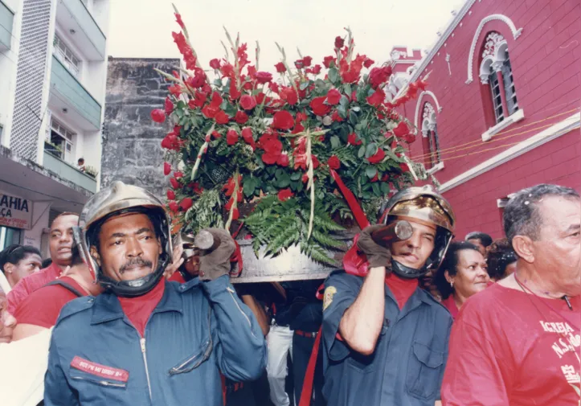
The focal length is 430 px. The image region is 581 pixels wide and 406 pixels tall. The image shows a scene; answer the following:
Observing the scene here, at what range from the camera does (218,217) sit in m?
2.32

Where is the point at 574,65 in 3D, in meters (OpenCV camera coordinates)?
(4.38, -2.12, 6.69)

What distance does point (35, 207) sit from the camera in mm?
12945

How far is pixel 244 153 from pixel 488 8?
379 inches

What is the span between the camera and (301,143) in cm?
221

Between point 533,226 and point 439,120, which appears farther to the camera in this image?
point 439,120

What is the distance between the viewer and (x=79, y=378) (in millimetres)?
1772

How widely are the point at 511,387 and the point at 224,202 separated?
159 centimetres

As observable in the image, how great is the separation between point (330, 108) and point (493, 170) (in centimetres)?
848

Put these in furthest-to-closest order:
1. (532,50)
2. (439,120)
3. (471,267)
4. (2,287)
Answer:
(439,120) → (532,50) → (471,267) → (2,287)

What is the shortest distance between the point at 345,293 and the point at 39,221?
13413 mm

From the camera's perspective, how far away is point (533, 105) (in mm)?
8148

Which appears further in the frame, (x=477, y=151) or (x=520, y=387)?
(x=477, y=151)

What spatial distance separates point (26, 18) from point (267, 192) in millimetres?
12193

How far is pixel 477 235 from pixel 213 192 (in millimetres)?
4311

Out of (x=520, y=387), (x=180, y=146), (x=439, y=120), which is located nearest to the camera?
(x=520, y=387)

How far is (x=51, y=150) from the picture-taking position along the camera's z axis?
43.5ft

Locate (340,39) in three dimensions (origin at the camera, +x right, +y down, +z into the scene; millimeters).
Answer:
(283, -926, 2469)

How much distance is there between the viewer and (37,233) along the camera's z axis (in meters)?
12.9

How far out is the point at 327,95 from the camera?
225 cm

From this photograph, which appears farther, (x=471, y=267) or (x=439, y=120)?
(x=439, y=120)

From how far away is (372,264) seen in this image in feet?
6.77

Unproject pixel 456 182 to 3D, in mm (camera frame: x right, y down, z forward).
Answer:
(4251, -516, 11164)
